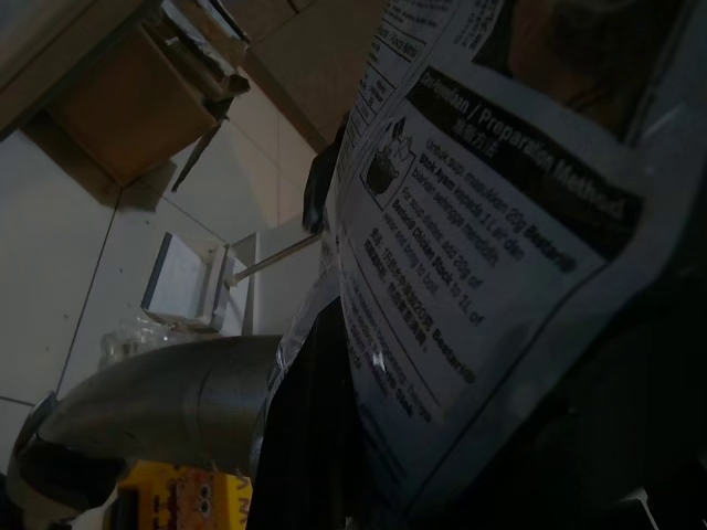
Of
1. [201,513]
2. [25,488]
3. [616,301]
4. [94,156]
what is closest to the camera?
[616,301]

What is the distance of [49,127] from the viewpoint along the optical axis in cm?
91.6

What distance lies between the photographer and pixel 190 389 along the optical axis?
0.942ft

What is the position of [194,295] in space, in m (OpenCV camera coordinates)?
(-0.393, 0.078, 1.072)

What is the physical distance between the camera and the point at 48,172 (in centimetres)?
88.0

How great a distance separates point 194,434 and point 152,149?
806 millimetres

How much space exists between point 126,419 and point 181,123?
0.741 m

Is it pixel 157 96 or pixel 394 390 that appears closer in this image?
pixel 394 390

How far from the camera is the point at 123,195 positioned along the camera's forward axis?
3.358ft

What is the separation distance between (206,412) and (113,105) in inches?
32.05

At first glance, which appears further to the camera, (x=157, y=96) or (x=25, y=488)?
(x=157, y=96)

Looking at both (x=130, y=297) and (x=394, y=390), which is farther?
(x=130, y=297)

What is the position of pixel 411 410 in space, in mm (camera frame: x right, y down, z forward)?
(8, 21, 65)

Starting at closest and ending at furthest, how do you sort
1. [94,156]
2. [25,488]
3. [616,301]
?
[616,301] → [25,488] → [94,156]

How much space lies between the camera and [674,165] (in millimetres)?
57

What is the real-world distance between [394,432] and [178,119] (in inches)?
38.04

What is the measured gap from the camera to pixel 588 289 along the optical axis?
0.063m

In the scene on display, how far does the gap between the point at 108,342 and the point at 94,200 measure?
31.2 cm

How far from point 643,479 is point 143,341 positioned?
972mm

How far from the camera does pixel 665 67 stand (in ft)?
0.199

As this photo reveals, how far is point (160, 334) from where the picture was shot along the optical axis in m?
0.944

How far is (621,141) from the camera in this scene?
0.064 meters

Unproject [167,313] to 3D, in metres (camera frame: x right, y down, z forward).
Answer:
(-0.416, 0.109, 0.970)
